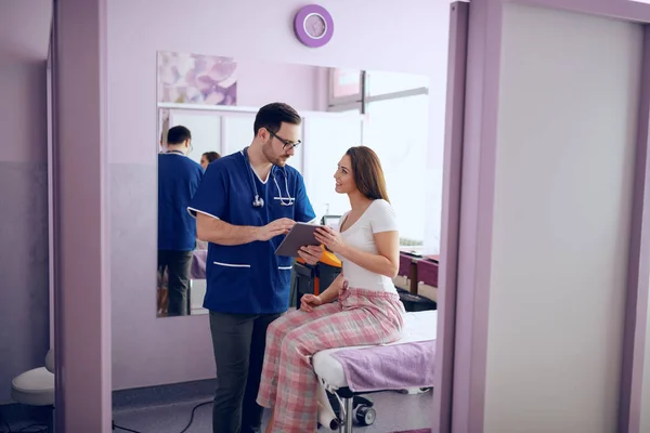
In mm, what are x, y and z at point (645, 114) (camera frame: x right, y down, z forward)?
(902, -288, 1675)

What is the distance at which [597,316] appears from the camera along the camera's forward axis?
5.57 feet

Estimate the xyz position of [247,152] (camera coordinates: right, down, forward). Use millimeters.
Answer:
(-334, -278, 2566)

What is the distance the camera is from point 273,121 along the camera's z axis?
8.20 feet

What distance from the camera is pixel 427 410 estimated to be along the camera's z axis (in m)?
3.44

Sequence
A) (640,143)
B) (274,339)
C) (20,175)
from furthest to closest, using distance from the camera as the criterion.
(20,175) → (274,339) → (640,143)

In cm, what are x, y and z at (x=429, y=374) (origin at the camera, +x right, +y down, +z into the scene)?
(44, 66, 250)

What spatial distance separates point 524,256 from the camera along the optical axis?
1.54m

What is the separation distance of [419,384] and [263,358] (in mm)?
679

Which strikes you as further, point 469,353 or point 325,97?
point 325,97

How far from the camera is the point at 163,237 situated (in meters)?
3.35

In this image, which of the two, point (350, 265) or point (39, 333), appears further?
point (39, 333)

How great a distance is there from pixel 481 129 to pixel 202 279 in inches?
95.2

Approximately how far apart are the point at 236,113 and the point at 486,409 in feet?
8.02

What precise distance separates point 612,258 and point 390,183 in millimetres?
2496

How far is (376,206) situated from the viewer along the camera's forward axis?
255 centimetres

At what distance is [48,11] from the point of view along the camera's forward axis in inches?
123

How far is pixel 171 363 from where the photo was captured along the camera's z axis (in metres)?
3.44

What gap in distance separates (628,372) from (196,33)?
8.84 feet

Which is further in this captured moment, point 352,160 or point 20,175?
point 20,175

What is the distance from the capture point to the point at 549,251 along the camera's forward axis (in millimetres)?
1582

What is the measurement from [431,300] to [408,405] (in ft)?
2.18

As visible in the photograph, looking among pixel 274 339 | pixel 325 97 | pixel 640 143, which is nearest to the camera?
pixel 640 143
